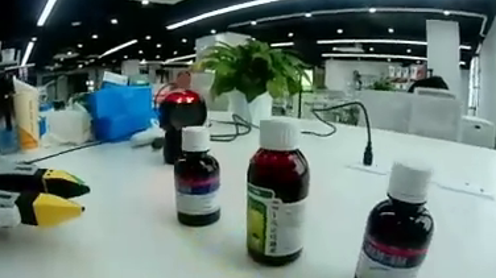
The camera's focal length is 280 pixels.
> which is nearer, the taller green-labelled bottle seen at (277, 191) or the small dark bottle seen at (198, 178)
taller green-labelled bottle
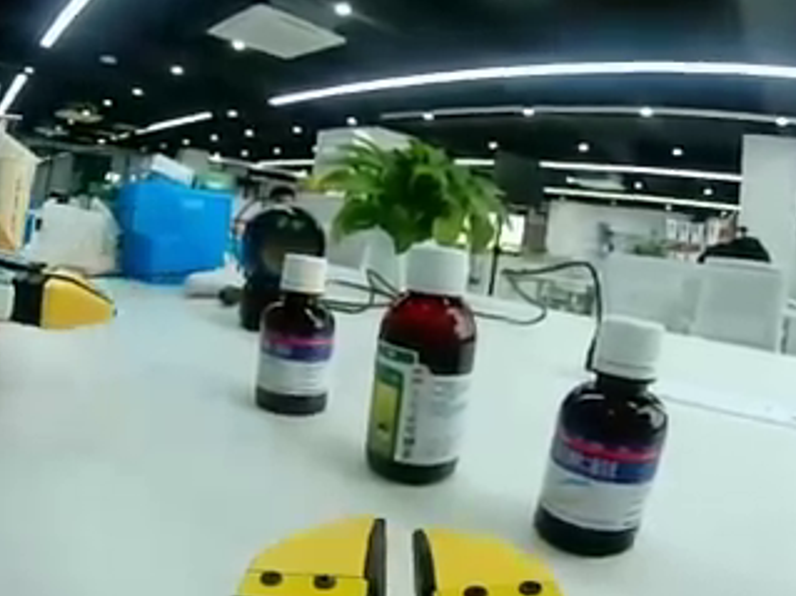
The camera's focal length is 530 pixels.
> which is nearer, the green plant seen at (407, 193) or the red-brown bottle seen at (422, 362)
red-brown bottle
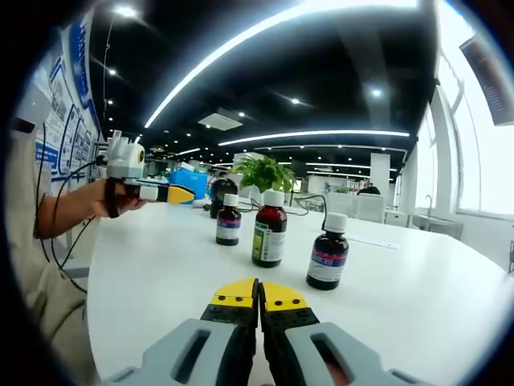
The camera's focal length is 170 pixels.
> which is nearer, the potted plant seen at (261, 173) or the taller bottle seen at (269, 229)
taller bottle
